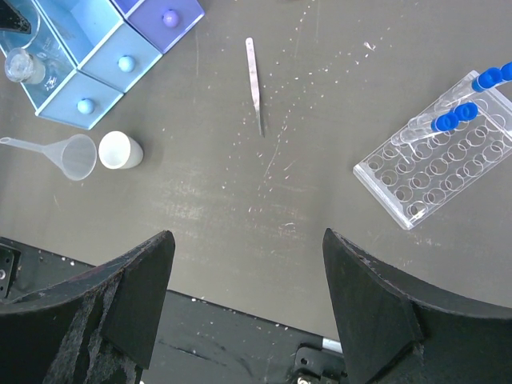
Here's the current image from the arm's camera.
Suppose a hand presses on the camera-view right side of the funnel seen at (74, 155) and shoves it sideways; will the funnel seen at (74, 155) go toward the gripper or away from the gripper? away from the gripper
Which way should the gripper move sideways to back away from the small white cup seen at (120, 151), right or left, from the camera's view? right
